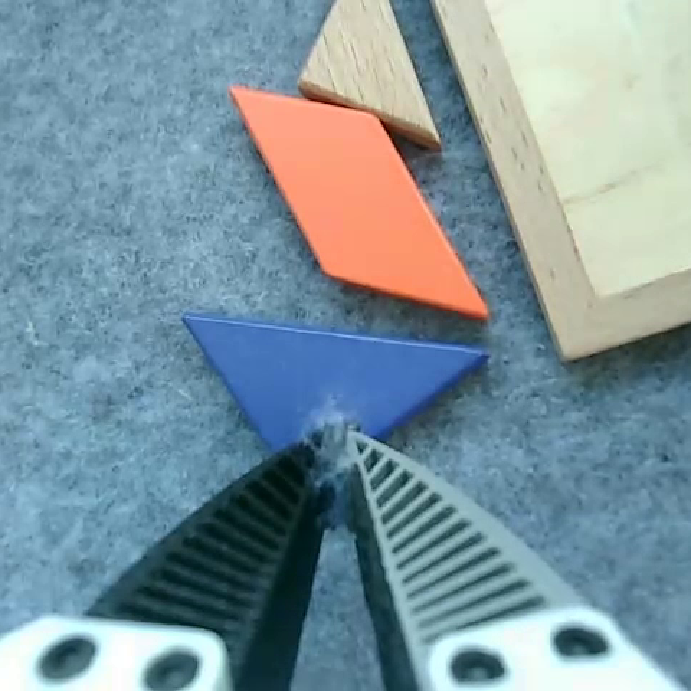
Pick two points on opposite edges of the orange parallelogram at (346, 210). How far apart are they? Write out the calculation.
Real size ≈ 2.5 cm
Edges: (305, 234), (409, 174)
Size in pixels = √((409 − 305)² + (234 − 174)²) = 120 px
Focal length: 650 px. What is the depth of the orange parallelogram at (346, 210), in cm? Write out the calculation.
Depth = focal length × real size ÷ size in pixels = 650 × 2.5 ÷ 120 = 13.5 cm
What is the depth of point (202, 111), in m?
0.15
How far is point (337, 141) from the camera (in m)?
0.14
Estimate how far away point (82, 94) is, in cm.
16.1
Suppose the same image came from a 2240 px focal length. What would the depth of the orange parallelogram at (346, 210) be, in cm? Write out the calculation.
Depth = focal length × real size ÷ size in pixels = 2240 × 2.5 ÷ 120 = 46.7 cm
